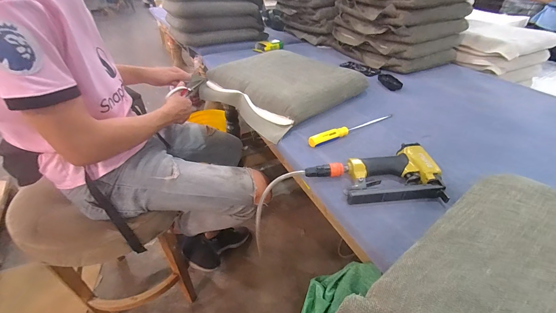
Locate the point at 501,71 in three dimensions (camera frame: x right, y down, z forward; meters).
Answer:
(0.951, -0.362, 1.091)

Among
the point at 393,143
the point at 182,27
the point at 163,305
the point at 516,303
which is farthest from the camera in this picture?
the point at 182,27

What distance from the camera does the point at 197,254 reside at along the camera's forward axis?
968mm

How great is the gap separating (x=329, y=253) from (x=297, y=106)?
3.241ft

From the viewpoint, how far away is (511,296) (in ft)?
0.91

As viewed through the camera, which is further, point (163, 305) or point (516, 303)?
point (163, 305)

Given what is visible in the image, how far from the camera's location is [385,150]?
24.11 inches

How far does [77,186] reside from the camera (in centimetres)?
61.4

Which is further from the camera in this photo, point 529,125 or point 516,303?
point 529,125

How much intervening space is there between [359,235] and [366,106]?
0.52m

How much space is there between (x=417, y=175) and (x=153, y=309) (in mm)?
1128

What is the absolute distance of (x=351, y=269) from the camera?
0.50 m

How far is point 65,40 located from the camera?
1.492ft

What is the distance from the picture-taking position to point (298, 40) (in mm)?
1523

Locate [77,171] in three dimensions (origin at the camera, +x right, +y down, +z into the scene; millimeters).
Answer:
(-477, 36, 612)

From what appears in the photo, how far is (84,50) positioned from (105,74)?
0.282 feet

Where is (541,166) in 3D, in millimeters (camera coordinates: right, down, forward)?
(593, 22, 577)

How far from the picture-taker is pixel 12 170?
638 mm

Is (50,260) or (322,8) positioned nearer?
(50,260)

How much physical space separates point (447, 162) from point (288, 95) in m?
0.42

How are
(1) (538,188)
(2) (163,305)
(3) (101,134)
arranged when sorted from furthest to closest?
(2) (163,305) → (3) (101,134) → (1) (538,188)

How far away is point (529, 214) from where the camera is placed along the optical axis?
1.194 ft

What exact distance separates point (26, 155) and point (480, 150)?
1.10 m
